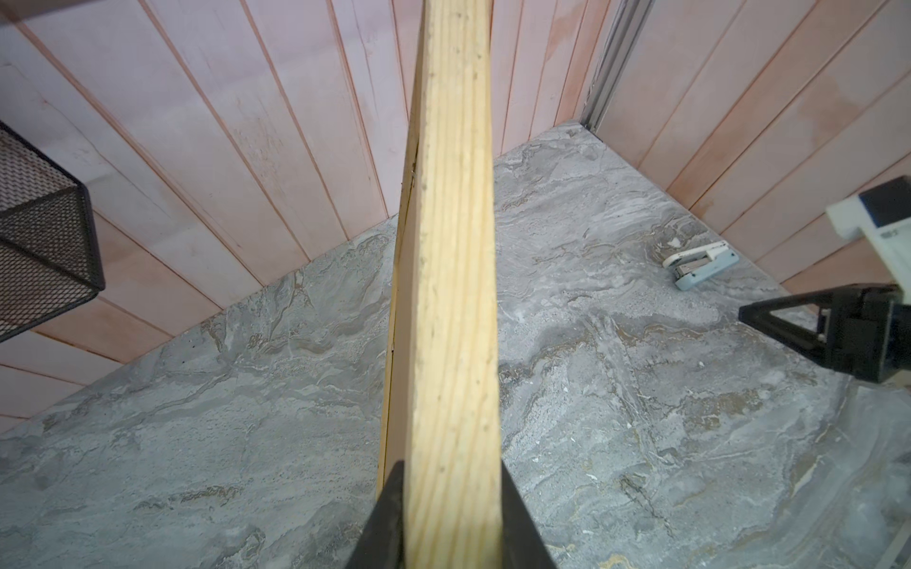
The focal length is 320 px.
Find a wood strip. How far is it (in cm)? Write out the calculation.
Pixel: (760, 109)
Opposite edges: (756, 78), (786, 105)
Apparent span = sqrt((786 - 756)**2 + (105 - 78)**2) = 40 px
Actual span ~ 5.4 cm
Distance = focal length * actual span / apparent span = 320 * 5.4 / 40 = 43.2 cm
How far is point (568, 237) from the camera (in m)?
0.54
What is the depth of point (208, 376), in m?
0.44
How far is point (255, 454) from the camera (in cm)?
40.0
